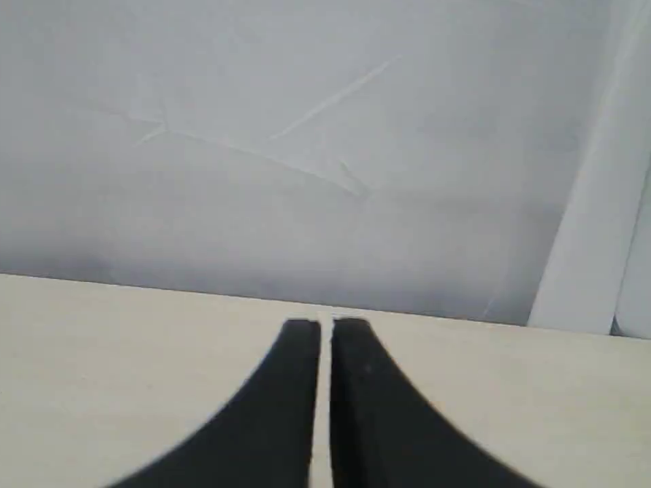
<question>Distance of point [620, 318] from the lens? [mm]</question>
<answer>710 mm</answer>
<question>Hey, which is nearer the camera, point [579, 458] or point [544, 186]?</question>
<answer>point [579, 458]</answer>
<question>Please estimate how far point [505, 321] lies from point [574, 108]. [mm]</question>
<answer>260 mm</answer>
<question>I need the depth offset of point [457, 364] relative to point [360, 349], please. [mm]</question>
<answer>507 mm</answer>
